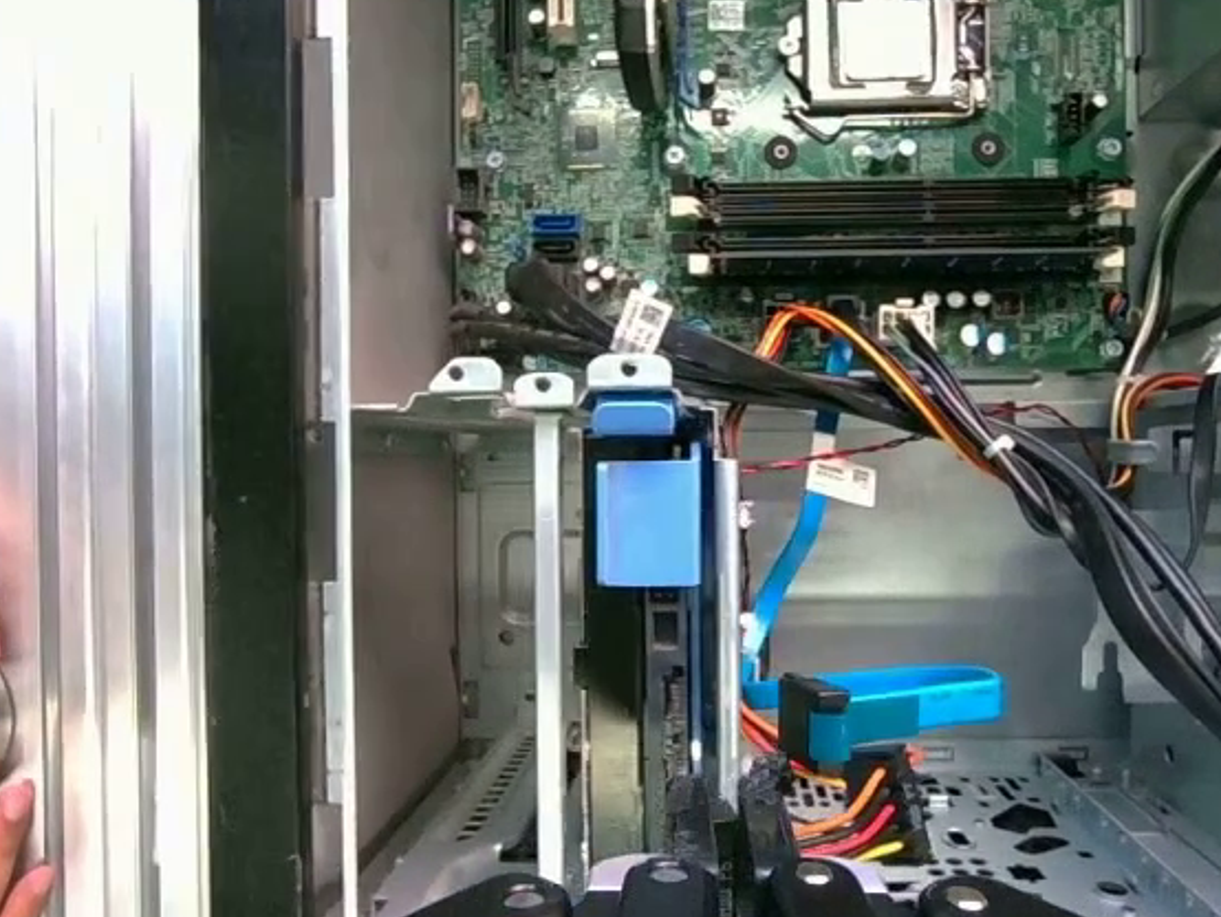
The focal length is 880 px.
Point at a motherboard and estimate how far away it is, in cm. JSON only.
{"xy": [732, 124], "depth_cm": 31.7}
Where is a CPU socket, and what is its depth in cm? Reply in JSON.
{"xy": [880, 54], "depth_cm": 31.0}
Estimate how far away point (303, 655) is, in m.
0.17
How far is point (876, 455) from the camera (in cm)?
33.4
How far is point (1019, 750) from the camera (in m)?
0.33
